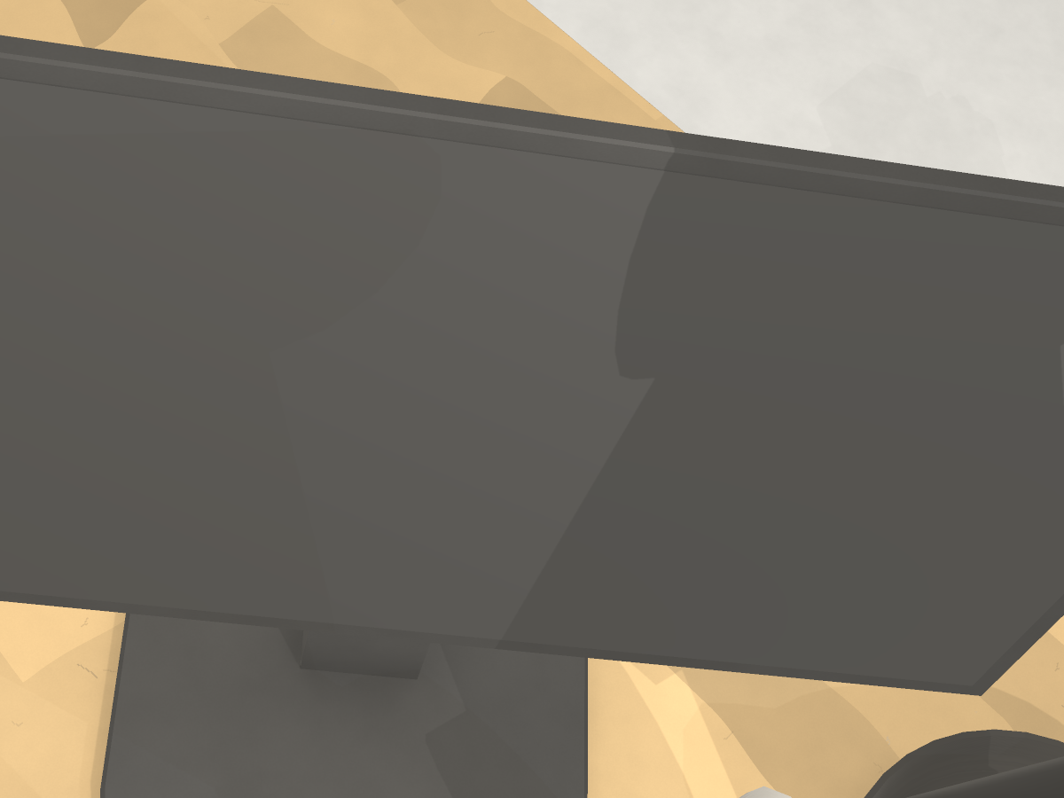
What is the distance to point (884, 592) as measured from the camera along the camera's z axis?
2.518 feet

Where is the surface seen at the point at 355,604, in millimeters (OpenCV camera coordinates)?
(-75, 86, 785)

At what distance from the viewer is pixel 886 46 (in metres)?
2.286

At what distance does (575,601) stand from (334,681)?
0.148 meters

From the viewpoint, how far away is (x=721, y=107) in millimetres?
2179

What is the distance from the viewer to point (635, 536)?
0.730 meters

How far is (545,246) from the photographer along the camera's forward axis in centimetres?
57.0

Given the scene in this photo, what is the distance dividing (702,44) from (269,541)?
1594mm

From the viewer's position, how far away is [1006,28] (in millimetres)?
2344

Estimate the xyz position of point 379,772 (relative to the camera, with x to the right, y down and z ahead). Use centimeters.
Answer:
(-6.9, 17.0, 84.8)

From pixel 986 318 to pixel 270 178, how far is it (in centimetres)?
23.2

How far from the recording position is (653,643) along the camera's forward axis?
0.813 metres

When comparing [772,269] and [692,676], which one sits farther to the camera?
[692,676]

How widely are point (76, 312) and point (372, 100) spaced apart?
14.5 centimetres

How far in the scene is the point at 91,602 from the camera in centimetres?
78.9

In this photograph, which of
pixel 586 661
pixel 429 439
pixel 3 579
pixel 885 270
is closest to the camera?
pixel 885 270

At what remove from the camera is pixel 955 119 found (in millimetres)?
2244

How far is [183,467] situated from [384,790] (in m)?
0.226

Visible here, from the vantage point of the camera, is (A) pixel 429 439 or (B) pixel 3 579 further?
(B) pixel 3 579

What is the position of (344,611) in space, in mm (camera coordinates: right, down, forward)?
(-80, 90, 791)

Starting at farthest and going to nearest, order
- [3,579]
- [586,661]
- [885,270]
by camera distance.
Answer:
[586,661] > [3,579] > [885,270]

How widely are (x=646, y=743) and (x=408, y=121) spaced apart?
45.1 cm

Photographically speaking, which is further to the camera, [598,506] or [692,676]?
[692,676]
